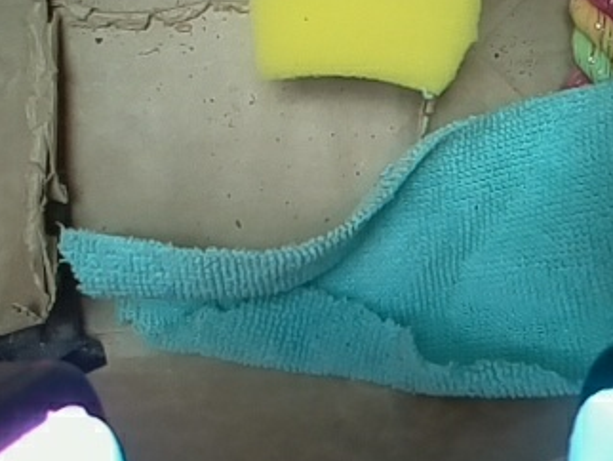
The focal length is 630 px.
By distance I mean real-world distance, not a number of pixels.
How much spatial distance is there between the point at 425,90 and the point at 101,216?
10.0cm

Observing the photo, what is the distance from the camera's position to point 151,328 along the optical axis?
18.5cm

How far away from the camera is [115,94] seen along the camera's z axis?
179 millimetres

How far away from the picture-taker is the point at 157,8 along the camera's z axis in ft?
0.575

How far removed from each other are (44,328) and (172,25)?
0.097 meters

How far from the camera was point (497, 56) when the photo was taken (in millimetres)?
178

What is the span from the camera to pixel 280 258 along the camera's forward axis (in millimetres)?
165

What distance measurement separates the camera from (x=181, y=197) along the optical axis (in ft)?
0.606

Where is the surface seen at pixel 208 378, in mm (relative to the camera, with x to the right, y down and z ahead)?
(-29, 43, 187)

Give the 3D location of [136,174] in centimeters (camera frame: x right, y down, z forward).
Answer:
(-5.0, -1.6, 18.3)

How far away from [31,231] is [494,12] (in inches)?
5.85

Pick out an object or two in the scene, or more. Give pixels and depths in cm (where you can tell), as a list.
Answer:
- blue cloth (507, 252)
- yellow sponge (383, 2): 14.4 cm

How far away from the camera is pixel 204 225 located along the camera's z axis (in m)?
0.186

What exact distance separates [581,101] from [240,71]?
0.095 meters

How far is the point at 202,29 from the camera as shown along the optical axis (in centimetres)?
17.7
